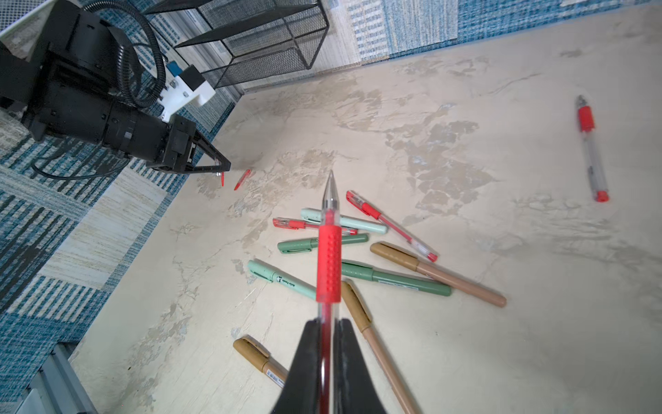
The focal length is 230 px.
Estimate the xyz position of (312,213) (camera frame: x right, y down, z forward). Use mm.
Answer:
(-23, 14, 355)

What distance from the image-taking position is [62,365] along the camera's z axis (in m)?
0.449

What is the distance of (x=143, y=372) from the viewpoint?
0.357 metres

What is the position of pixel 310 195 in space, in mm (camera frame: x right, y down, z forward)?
(-28, -13, 389)

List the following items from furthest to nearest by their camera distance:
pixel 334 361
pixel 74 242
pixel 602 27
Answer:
pixel 74 242
pixel 602 27
pixel 334 361

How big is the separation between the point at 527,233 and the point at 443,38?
1.293ft

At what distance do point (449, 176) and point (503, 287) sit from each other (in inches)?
5.27

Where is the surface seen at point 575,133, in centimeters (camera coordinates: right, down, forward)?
(28.0, -7.5, 26.3)

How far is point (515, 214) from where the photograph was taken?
25.0 centimetres

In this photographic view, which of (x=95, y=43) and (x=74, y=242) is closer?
(x=95, y=43)

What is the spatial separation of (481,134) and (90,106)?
0.474 m

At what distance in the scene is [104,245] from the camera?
54.0 centimetres

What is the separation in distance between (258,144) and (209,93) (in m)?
0.190

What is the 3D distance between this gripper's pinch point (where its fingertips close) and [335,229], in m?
0.041

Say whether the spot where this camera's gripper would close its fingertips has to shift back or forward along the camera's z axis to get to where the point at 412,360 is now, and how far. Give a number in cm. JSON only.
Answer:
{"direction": "forward", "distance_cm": 13.1}

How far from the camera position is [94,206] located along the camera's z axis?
520mm

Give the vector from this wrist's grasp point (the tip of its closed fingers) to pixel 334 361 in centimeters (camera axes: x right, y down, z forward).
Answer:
(0.4, 0.2, -1.1)

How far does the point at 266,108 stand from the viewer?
2.012ft

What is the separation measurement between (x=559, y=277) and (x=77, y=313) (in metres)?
0.834

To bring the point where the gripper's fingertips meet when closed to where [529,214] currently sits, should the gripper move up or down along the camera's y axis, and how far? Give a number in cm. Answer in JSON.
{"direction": "up", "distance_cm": 4.1}

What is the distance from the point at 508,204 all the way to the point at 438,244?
8.5cm

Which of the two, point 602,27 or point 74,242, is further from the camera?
point 74,242

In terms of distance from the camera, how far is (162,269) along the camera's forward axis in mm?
464

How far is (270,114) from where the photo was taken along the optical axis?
23.21 inches

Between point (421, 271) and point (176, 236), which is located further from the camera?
point (176, 236)

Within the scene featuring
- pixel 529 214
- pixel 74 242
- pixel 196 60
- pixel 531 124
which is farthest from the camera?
pixel 196 60

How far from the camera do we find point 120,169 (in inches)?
21.70
